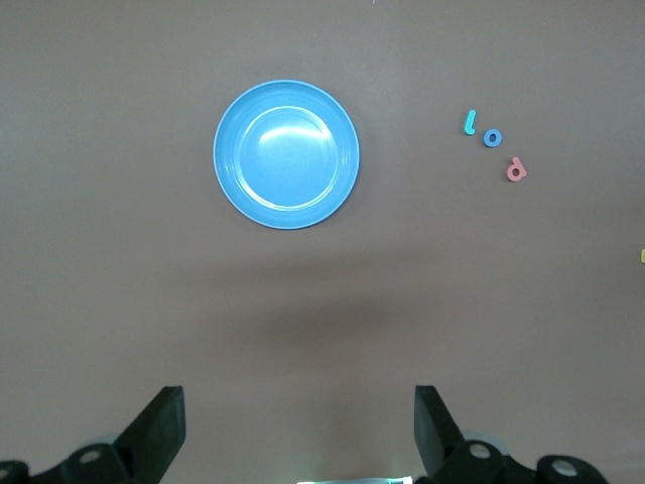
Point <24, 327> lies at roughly 59 centimeters from the camera.
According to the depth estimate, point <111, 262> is 58 centimeters from the camera.
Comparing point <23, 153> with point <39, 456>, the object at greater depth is point <39, 456>.
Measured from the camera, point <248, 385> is 62 centimeters away.
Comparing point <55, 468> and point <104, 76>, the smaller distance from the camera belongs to point <55, 468>.
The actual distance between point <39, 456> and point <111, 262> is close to 36 centimeters.
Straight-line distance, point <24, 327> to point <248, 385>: 35 centimeters.
